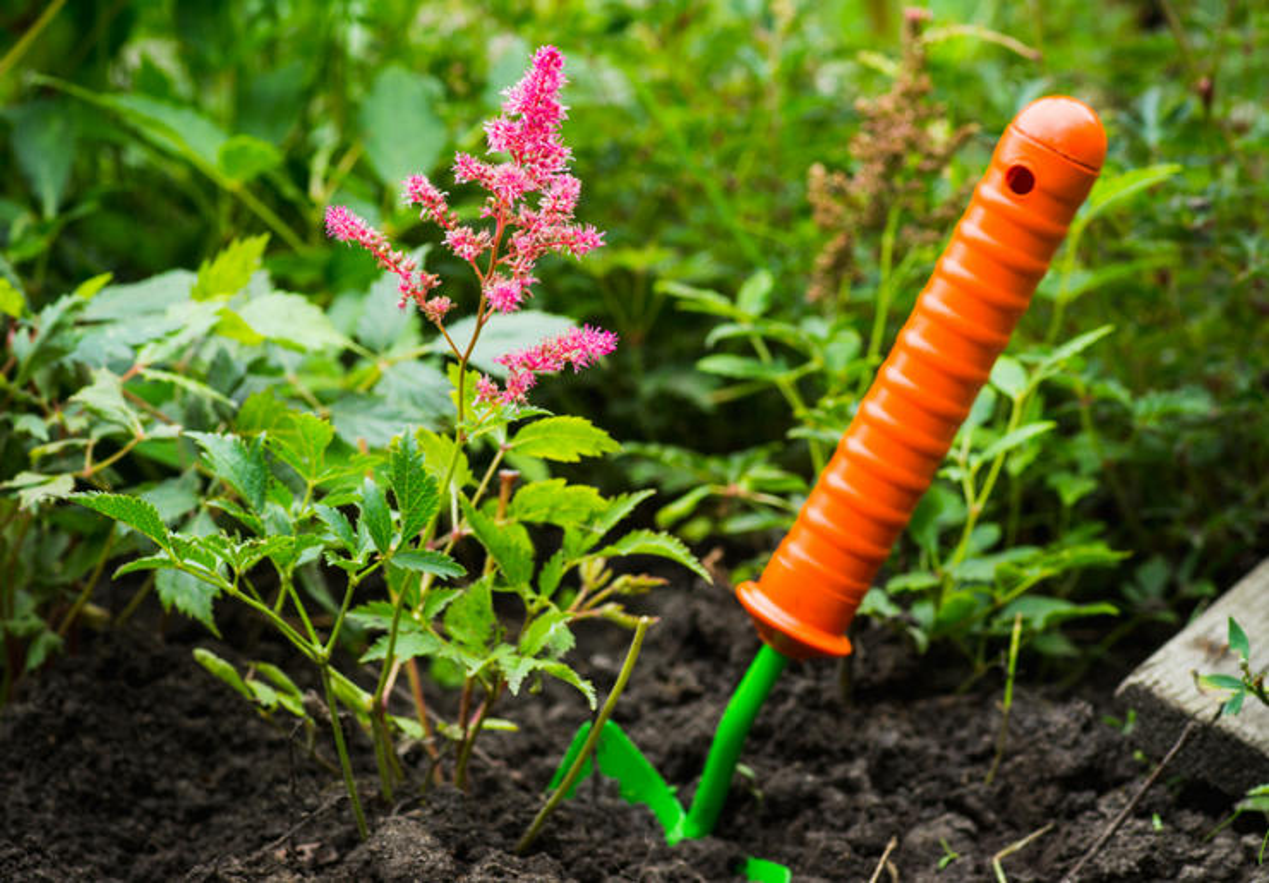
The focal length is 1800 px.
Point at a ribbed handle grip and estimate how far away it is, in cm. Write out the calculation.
Position in the image: (928, 379)
Opposite edges: (779, 647), (1077, 102)
Apparent size = sqrt((1077 - 779)**2 + (647 - 102)**2) = 621 px
True size ~ 12.9 cm
Depth = focal length * true size / apparent size = 1800 * 12.9 / 621 = 37.4 cm
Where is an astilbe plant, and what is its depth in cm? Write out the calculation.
Position in the image: (426, 486)
Opposite edges: (357, 822), (563, 60)
Apparent size = sqrt((563 - 357)**2 + (822 - 60)**2) = 789 px
True size ~ 15.5 cm
Depth = focal length * true size / apparent size = 1800 * 15.5 / 789 = 35.4 cm
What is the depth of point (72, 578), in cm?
42.7
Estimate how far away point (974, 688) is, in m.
0.47
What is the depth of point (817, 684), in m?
0.47
